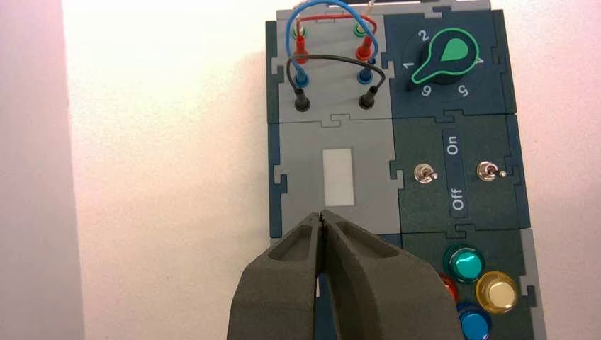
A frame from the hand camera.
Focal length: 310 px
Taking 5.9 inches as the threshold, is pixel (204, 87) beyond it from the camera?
yes
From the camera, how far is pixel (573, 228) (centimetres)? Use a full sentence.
From where the picture was taken, pixel (573, 228) is about 33.7 centimetres away.
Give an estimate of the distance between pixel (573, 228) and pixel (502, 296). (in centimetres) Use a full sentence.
distance from pixel (573, 228) to pixel (502, 296) is roughly 18.8 centimetres
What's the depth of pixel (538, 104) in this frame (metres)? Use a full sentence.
Along the camera's viewing axis, pixel (538, 104) is 0.355 metres out.
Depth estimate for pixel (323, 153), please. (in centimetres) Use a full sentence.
From where the picture was taken, pixel (323, 153) is about 26.2 centimetres away.
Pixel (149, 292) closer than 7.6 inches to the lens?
no
